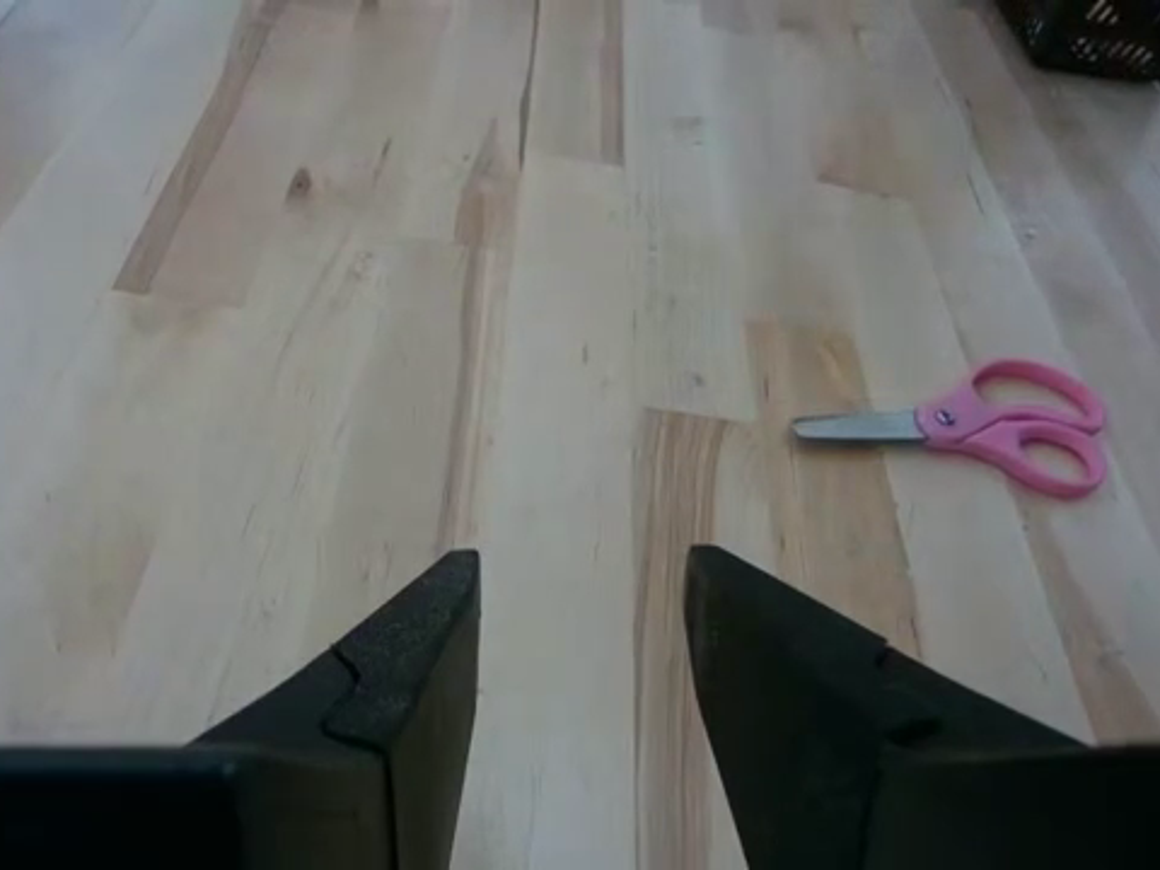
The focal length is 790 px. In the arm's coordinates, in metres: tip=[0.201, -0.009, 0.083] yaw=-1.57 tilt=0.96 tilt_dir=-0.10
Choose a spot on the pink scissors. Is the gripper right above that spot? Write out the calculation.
Pink scissors: pixel (960, 424)
Spot straight below the gripper: (504, 749)
Error right in the image ≈ 0.154 m
Error up in the image ≈ 0.108 m
Image right, in the arm's axes = (cos(yaw), sin(yaw)) = (cos(-1.57), sin(-1.57)) = (0.001, -1.000)
Image up, in the arm's axes = (-sin(yaw), cos(yaw)) = (1.000, 0.001)
Move = error right · image right + error up · image up = 0.154 · (0.001, -1.000) + 0.108 · (1.000, 0.001) = (0.108, -0.154) m
New position = tip + move = (0.201, -0.009) + (0.108, -0.154) = (0.309, -0.163) m
Length of the move = √(0.108² + (-0.154)²) = 0.188 m
Lined up (within 0.02 m)? 0.188 ≥ 0.02, so no
